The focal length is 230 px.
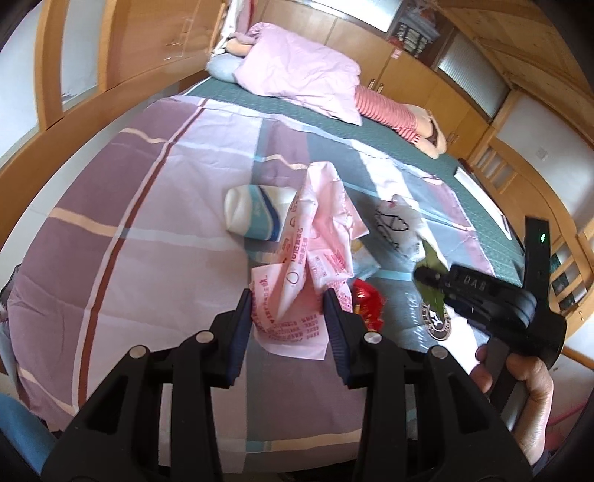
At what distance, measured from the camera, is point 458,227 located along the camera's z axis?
52.0cm

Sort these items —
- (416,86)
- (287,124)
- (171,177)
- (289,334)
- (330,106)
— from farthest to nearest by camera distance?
(416,86), (330,106), (287,124), (171,177), (289,334)

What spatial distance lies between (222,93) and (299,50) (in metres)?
0.383

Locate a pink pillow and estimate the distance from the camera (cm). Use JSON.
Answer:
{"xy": [297, 70], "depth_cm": 63.7}

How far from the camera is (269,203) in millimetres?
259

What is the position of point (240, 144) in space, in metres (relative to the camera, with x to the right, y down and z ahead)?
(-0.088, -0.175, 0.393)

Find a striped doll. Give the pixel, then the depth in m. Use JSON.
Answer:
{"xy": [393, 111], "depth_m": 0.889}

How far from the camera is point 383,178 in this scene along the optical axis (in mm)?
506

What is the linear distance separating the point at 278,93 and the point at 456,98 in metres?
1.359

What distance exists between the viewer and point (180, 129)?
0.370 metres

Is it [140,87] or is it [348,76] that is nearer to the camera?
[140,87]

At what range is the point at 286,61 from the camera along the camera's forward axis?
619mm

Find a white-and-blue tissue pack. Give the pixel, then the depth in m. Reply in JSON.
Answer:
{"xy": [256, 215], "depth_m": 0.245}

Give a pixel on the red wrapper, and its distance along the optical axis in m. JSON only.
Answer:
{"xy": [366, 300], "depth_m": 0.233}

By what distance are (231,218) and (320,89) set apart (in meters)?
0.660

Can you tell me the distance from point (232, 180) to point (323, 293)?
0.259 m

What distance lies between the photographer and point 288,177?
369 millimetres

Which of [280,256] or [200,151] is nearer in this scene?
[280,256]

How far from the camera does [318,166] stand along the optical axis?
0.153 meters

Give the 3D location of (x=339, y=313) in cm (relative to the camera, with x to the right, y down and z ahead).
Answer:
(2.3, 3.4, 9.7)

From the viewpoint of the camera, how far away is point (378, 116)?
35.39 inches
